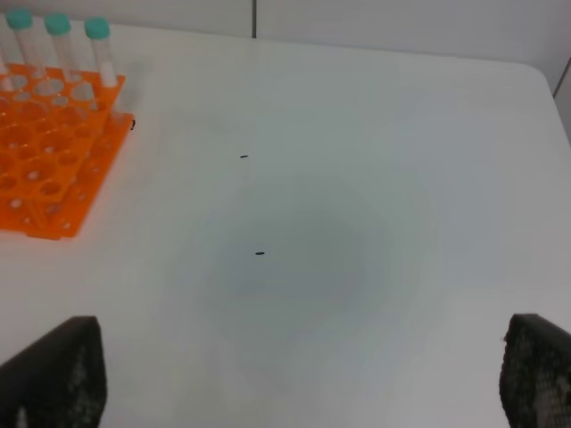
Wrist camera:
| the spot at (507,300) range from camera | 17 inches. |
| the rack at (45,160) distance to camera | 17 inches. |
| camera proximity the spot at (39,389) vs the spot at (123,253) | The spot at (39,389). |
| closer to camera (the spot at (22,287) vs the spot at (394,103)) | The spot at (22,287). |
| farther of the spot at (86,334) and the spot at (540,175) | The spot at (540,175). |
| true distance the spot at (507,300) to the spot at (394,103) | 10 inches. |
